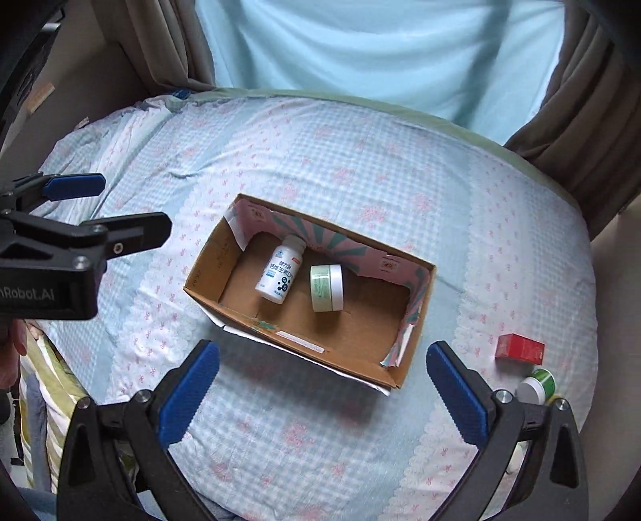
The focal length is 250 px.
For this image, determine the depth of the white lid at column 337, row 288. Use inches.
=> About 13.0 inches.
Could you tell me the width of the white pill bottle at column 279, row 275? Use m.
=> About 0.046 metres.
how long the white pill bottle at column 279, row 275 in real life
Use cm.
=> About 11.0 centimetres.
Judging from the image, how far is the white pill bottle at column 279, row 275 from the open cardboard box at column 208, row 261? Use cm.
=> About 11.1 centimetres.
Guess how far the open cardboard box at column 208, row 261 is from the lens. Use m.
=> About 0.344 metres.
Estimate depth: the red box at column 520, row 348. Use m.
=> About 0.303 metres.
